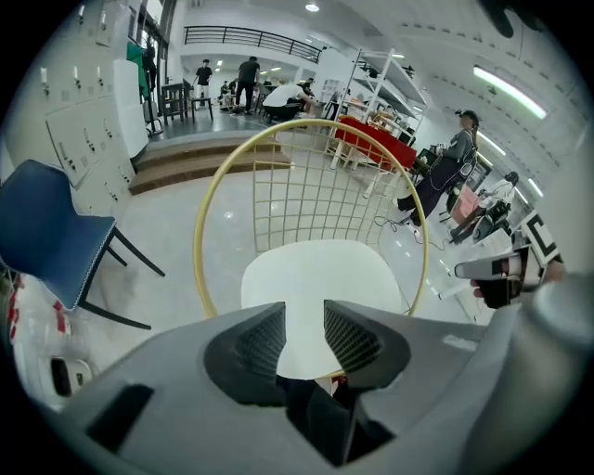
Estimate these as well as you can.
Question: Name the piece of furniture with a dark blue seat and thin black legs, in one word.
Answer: Chair

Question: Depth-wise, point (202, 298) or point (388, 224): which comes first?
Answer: point (202, 298)

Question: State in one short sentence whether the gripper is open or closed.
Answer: The gripper is open.

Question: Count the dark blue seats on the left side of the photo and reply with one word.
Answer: One

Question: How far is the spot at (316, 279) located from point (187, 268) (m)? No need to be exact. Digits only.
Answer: 0.75

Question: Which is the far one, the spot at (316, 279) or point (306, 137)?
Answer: point (306, 137)

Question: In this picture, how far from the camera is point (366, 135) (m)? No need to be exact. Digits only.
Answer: 0.27

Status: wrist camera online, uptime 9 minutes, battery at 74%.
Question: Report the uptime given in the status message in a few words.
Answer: 9 minutes

